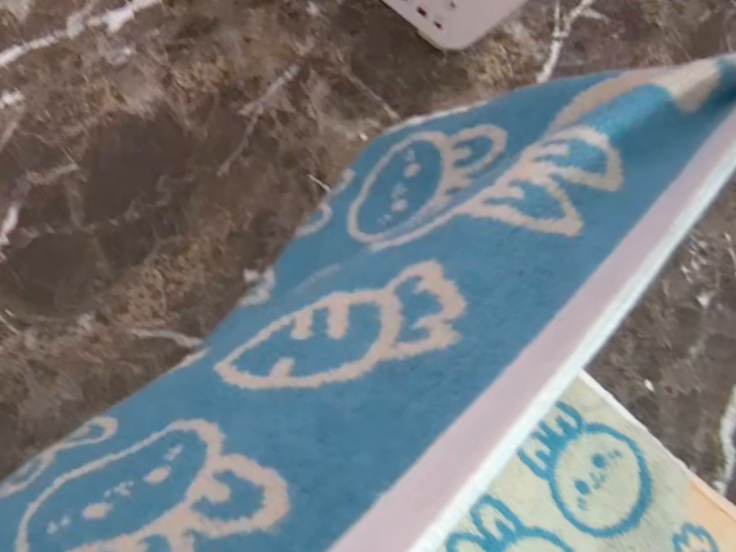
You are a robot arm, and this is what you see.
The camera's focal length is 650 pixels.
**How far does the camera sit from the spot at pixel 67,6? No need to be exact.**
about 33 cm

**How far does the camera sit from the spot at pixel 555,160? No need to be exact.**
about 17 cm

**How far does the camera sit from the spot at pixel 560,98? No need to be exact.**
about 18 cm

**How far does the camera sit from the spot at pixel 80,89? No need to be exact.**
about 32 cm

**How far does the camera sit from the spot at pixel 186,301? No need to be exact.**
about 29 cm

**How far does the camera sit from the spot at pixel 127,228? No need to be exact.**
about 30 cm

